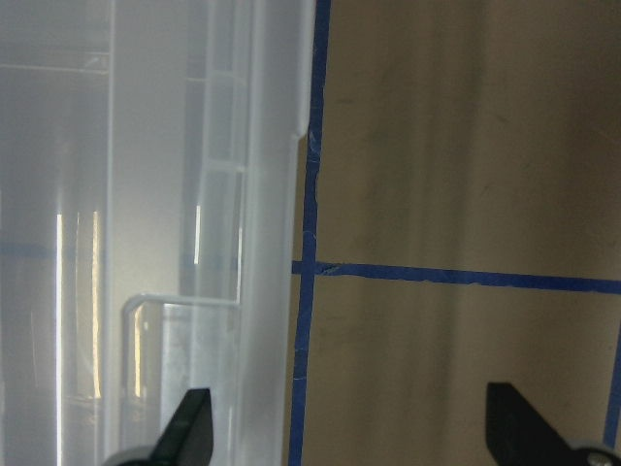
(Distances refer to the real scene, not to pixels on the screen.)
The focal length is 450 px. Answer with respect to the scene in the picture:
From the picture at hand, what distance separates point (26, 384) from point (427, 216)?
0.324 m

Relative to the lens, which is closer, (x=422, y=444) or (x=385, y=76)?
(x=385, y=76)

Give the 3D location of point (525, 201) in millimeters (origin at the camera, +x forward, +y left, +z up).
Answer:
(320, -151, 22)

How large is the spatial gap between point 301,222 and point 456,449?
8.18 inches

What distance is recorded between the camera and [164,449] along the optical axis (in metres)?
0.111

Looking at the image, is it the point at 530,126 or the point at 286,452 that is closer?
the point at 530,126

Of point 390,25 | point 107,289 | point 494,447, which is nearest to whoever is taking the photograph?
point 494,447

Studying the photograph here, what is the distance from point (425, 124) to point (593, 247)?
0.150 m

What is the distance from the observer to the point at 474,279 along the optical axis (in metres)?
0.327

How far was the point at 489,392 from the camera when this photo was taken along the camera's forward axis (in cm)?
14.2

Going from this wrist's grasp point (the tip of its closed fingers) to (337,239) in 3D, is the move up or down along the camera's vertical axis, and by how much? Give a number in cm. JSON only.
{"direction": "up", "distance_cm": 5.3}

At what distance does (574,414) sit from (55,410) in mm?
391

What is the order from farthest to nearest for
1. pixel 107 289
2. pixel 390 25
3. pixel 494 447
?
pixel 107 289 → pixel 390 25 → pixel 494 447

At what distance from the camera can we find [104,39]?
0.309 meters

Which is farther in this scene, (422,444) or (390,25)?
(422,444)

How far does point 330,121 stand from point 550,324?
218mm

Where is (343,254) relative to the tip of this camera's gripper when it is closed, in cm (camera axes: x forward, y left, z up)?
(16.6, -1.1, 4.2)

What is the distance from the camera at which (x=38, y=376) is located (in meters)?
0.337

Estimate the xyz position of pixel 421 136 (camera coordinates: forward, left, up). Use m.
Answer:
(0.316, -0.076, 0.068)

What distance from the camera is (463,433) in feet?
1.115

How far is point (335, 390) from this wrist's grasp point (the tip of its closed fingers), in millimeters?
187

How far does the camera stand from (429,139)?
31.6 centimetres

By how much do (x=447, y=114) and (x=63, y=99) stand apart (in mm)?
268

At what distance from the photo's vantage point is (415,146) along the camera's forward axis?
0.317m

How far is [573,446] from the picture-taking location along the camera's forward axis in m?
0.339

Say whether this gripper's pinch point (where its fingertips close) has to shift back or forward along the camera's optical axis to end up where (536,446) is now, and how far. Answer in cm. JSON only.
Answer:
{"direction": "back", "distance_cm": 4.8}

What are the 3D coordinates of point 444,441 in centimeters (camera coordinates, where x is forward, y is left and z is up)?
(34.1, -10.0, -15.7)
